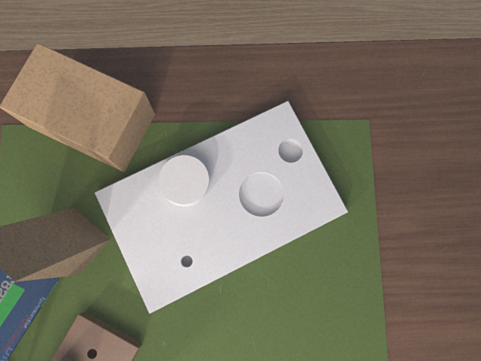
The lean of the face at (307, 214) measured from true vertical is 90 degrees.
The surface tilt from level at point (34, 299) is 13 degrees.
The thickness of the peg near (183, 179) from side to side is 1.7 inches.
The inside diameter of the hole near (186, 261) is 0.4 inches.
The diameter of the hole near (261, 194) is 1.6 inches.
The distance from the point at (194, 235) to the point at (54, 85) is 6.8 inches.
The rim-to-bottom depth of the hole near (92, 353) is 0.5 inches.
